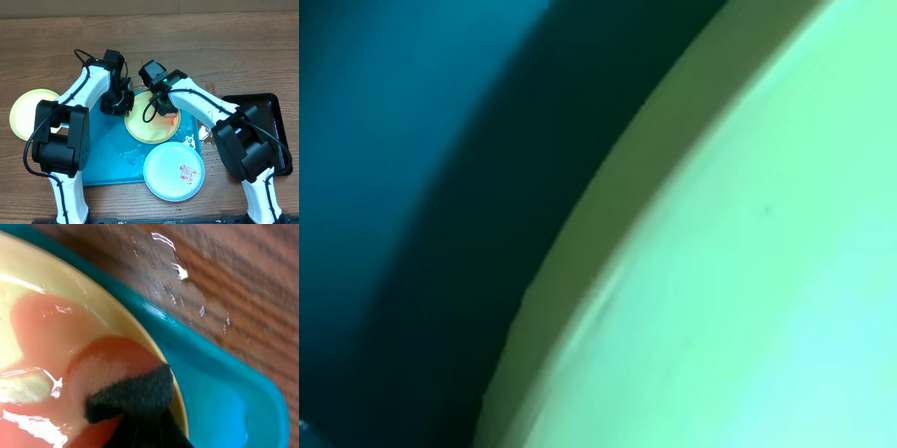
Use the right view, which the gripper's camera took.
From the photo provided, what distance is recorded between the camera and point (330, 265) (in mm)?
82

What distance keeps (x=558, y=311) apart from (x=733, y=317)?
0.019 metres

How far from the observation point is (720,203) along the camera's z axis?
0.089m

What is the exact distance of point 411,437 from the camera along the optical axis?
92 millimetres

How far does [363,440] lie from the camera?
0.091m

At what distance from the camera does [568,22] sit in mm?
75

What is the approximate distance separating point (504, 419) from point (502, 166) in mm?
25

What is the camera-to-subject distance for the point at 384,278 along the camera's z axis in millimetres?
83

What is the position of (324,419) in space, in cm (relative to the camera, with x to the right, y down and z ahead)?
(-2.6, 1.8, 8.9)

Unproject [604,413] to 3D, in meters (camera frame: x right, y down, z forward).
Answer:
(0.000, 0.019, 0.098)

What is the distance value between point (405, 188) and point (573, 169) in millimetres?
14

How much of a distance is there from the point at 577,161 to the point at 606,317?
0.017 m

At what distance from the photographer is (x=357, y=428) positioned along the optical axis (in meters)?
0.090

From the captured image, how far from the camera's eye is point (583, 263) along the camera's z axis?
0.285ft

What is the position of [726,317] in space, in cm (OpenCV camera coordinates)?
(1.2, 0.9, 9.7)

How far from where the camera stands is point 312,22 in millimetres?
70
